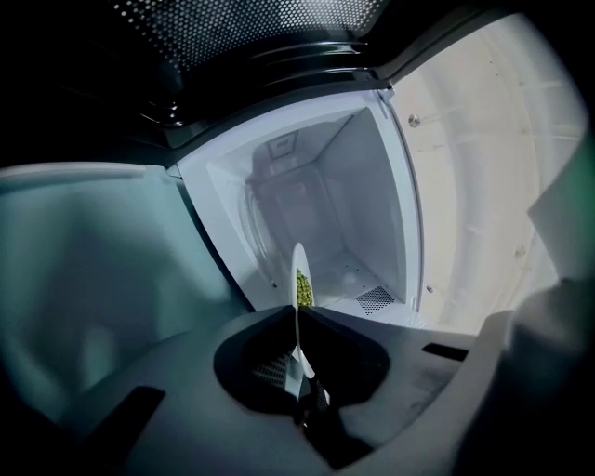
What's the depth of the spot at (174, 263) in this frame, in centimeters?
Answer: 9.8
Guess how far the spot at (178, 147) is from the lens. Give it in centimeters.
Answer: 8.6
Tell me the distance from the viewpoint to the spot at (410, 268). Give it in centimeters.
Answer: 16.4
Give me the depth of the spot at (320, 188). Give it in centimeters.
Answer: 38.2
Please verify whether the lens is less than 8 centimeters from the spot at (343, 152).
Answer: no
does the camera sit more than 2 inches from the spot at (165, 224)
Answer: yes
